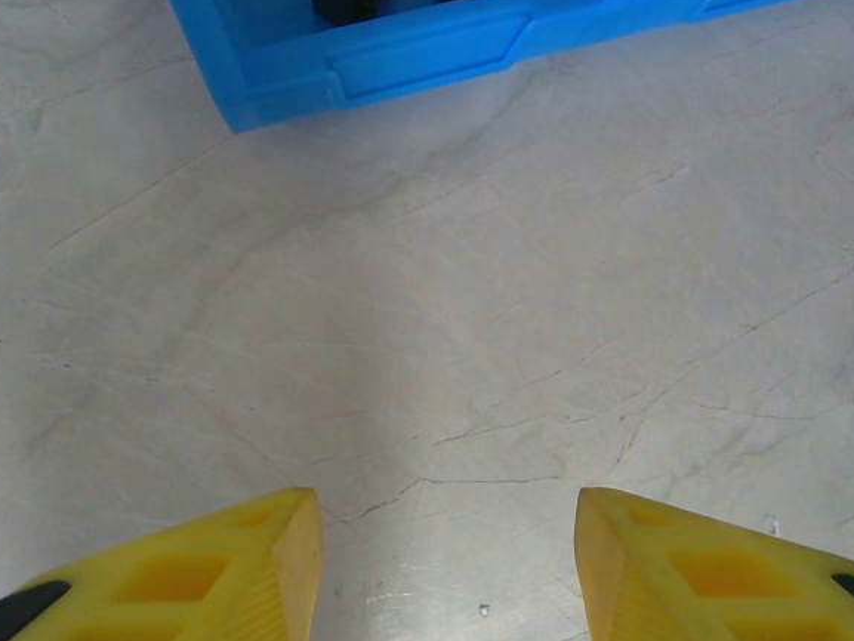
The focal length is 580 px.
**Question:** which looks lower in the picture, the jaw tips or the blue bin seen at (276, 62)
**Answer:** the jaw tips

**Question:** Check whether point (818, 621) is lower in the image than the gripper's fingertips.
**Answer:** yes

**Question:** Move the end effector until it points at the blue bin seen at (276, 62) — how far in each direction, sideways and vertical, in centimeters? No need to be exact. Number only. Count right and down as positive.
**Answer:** [-5, -6]

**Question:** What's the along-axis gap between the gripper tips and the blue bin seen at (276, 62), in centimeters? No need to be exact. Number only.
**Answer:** 13

